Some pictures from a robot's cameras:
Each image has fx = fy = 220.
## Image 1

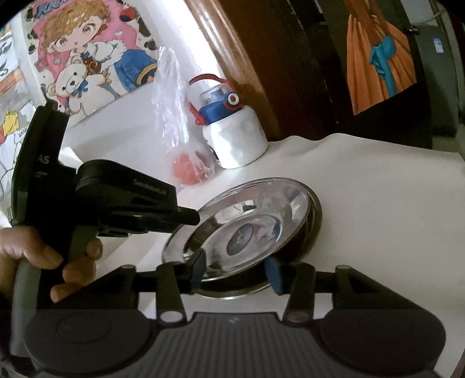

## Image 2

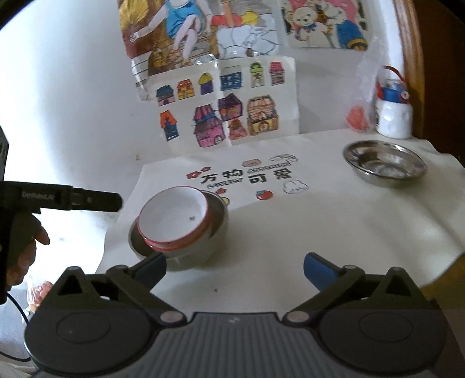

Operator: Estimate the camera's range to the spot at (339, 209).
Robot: Looking through the camera, the spot at (339, 209) is about 28.3 cm away.
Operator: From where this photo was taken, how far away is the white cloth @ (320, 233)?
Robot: The white cloth @ (320, 233) appears at a camera distance of 25.7 cm.
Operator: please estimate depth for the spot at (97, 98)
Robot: The camera is separated from the spot at (97, 98) by 45.0 cm.
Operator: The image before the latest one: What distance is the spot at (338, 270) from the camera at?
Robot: The estimated depth of the spot at (338, 270) from the camera is 8.5 cm.
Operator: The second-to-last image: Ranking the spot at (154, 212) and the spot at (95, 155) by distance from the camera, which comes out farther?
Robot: Between the spot at (154, 212) and the spot at (95, 155), the greater distance from the camera belongs to the spot at (95, 155).
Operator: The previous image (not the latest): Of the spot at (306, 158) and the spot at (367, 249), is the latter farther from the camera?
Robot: No
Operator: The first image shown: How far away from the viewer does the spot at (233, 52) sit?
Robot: Seen from the camera, the spot at (233, 52) lies at a depth of 36.3 cm.
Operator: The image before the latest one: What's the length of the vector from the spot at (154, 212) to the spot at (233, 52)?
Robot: The straight-line distance between the spot at (154, 212) and the spot at (233, 52) is 37.1 cm.
